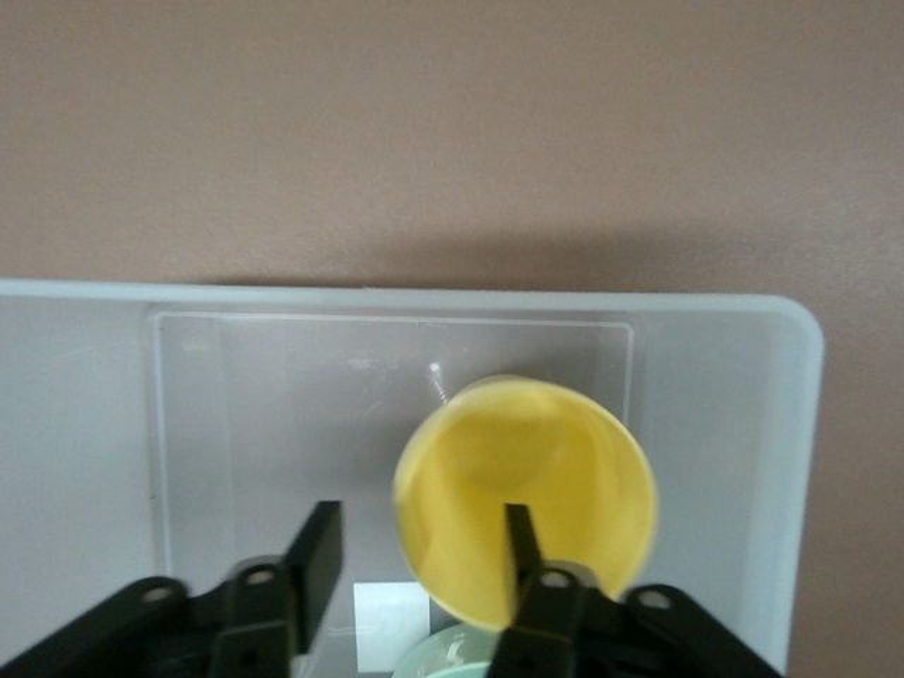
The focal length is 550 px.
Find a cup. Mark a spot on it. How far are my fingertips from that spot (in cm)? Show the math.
Where the fingertips would meet: at (422, 552), depth ≈ 16.4 cm
Cup: at (527, 480), depth ≈ 22.5 cm
Forward = object depth − fingertip depth = 22.5 − 16.4 = 6.1 cm
Right of the fingertips ≈ 4.0 cm
Down from the fingertips ≈ -0.6 cm
Straight-line distance = √(forward² + right² + down²) = √(6.1² + 4.0² + (-0.6)²) = 7.3 cm
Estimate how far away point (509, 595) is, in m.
0.140
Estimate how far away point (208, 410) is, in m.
0.241
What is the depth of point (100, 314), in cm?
23.5
